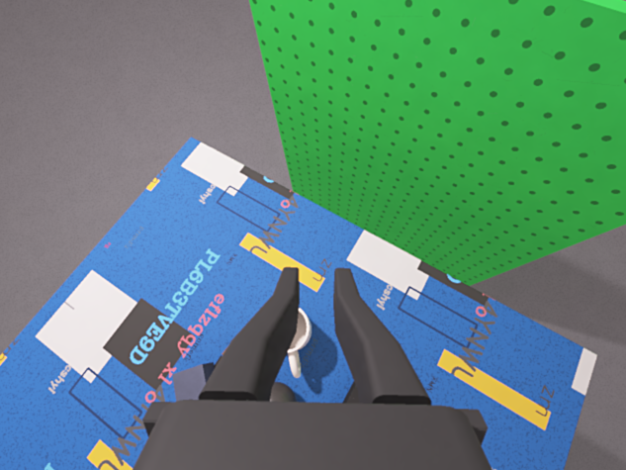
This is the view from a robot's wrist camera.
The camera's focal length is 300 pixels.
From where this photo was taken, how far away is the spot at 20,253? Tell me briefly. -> Approximately 1.597m.
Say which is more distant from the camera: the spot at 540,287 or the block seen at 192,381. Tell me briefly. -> The spot at 540,287 is deeper.
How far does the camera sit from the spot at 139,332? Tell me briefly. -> Roughly 0.510m from the viewpoint.
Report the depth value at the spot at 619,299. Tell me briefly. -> It's roughly 1.379m from the lens.
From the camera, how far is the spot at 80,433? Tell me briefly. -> The camera is 0.464m from the spot at 80,433.
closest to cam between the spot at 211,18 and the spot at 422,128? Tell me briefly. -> It's the spot at 422,128.
